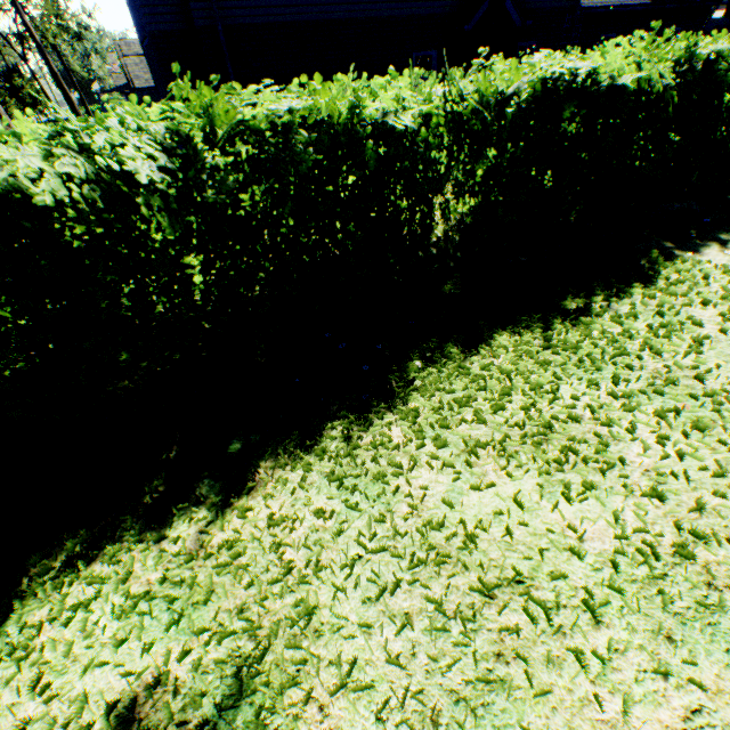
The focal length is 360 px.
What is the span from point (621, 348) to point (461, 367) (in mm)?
1678

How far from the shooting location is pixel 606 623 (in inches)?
81.5

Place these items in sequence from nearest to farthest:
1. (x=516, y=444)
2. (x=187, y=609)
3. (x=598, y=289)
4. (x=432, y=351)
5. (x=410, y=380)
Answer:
1. (x=187, y=609)
2. (x=516, y=444)
3. (x=410, y=380)
4. (x=432, y=351)
5. (x=598, y=289)

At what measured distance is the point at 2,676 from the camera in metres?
2.27

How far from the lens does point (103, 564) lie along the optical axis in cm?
265

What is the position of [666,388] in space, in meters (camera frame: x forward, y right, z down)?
(3.38, 2.79, 0.22)

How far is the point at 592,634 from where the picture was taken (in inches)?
80.2

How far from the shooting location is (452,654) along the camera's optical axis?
204cm

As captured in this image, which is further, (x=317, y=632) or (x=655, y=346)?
(x=655, y=346)

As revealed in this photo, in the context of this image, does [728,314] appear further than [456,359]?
Yes

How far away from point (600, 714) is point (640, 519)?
1.18 m

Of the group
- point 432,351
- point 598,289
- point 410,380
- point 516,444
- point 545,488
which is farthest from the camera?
point 598,289

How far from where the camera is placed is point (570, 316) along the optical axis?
425cm

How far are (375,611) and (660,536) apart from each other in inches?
75.5

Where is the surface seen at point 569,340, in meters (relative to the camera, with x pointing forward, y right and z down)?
(3.95, 2.22, -0.27)

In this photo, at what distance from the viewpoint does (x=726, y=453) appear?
2818mm

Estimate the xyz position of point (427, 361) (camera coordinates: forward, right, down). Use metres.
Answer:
(3.96, 0.67, -0.04)

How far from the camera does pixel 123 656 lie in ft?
7.38

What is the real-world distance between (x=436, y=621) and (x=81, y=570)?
2.58 m

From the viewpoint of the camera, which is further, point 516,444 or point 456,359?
point 456,359

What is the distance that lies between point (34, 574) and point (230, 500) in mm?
1452

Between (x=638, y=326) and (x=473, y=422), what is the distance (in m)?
2.46

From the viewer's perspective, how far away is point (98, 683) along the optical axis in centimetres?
216
